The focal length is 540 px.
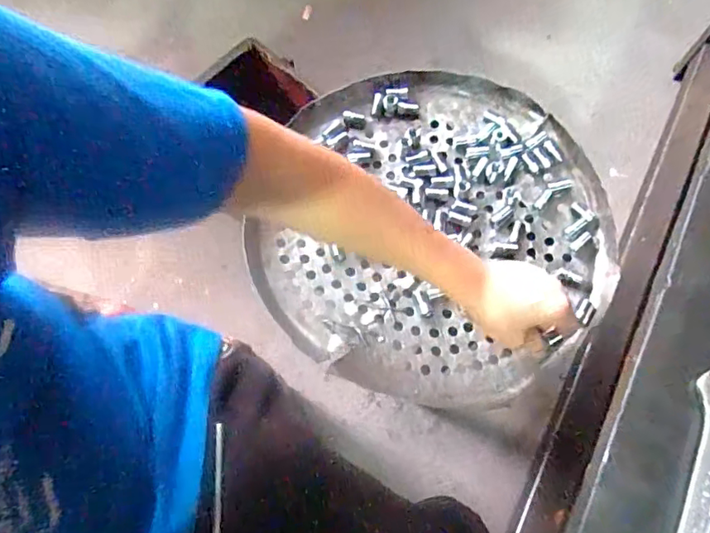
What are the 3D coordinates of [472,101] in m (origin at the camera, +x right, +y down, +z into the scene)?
(0.143, -0.200, 0.659)

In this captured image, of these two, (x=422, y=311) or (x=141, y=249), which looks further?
(x=141, y=249)

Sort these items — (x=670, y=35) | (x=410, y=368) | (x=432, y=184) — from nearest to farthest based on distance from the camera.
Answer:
(x=410, y=368) → (x=432, y=184) → (x=670, y=35)

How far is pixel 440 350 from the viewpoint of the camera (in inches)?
21.95

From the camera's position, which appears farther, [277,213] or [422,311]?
[422,311]

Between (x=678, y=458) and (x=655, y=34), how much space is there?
112.7cm

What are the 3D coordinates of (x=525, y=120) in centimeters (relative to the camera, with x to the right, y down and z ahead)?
(20.3, -17.4, 64.7)

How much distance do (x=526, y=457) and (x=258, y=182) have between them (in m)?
0.722

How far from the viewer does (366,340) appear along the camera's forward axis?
0.547 m

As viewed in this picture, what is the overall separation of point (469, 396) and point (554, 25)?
1.087 m

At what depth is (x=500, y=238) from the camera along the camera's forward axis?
2.000 feet

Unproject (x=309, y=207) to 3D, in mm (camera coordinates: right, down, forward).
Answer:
(-31, -40, 370)

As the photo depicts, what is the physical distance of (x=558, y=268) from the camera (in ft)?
1.972

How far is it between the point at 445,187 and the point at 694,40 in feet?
2.766

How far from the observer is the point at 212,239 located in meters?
0.999

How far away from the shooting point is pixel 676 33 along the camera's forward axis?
1127 mm

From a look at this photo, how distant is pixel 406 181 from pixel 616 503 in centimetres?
39.5

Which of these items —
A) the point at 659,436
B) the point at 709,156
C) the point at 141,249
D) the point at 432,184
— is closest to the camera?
the point at 659,436

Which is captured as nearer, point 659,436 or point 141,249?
point 659,436

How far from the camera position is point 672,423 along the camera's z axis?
339 millimetres

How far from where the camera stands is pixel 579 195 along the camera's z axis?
612mm

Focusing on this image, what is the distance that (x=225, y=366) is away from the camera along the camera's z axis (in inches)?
18.24

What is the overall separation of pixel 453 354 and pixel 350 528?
0.675 feet
